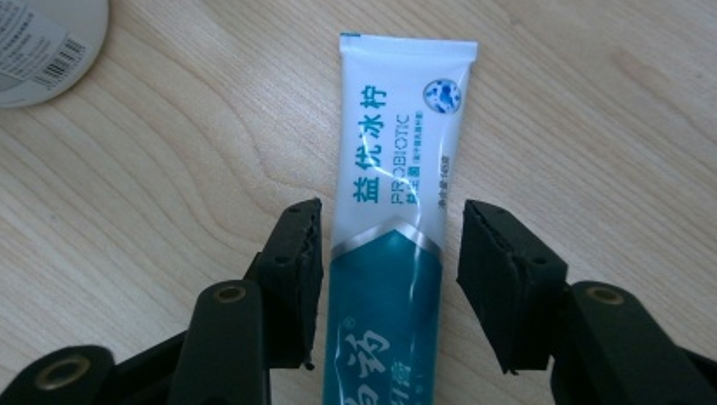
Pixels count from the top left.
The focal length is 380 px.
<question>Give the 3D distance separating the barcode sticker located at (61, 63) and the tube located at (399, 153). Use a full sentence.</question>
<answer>The tube located at (399, 153) lies at a distance from the barcode sticker located at (61, 63) of about 116 mm.</answer>
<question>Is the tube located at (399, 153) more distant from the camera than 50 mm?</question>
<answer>Yes</answer>
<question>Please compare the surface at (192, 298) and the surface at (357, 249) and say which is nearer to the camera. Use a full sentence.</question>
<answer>Comparing how far the surface at (192, 298) and the surface at (357, 249) are from the camera, the nearer is the surface at (357, 249).</answer>
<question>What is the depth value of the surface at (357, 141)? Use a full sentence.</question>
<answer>The surface at (357, 141) has a depth from the camera of 118 mm.</answer>
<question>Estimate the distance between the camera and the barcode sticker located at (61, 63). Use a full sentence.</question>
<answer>The barcode sticker located at (61, 63) is at a depth of 126 mm.</answer>
